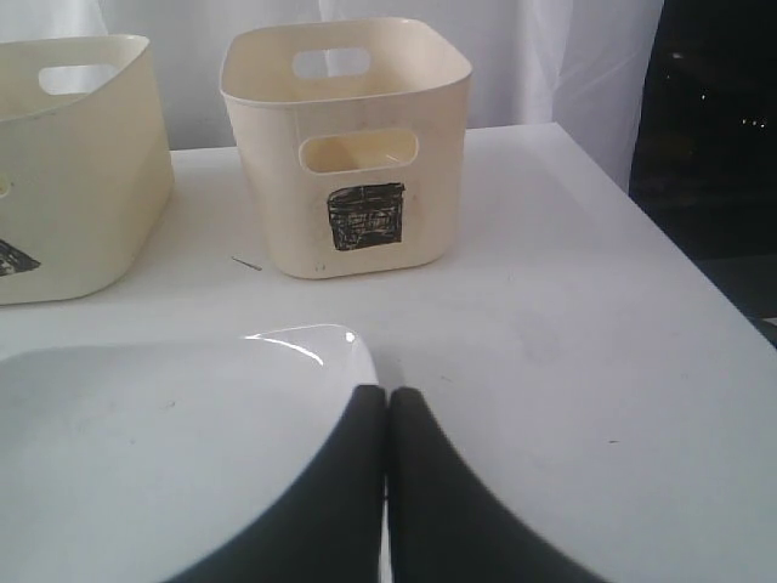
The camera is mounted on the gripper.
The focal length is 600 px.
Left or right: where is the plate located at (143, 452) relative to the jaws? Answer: left
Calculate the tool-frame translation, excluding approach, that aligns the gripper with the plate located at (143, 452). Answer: 131 millimeters to the left / 140 millimeters down
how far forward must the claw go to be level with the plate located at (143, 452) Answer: 174 millimeters
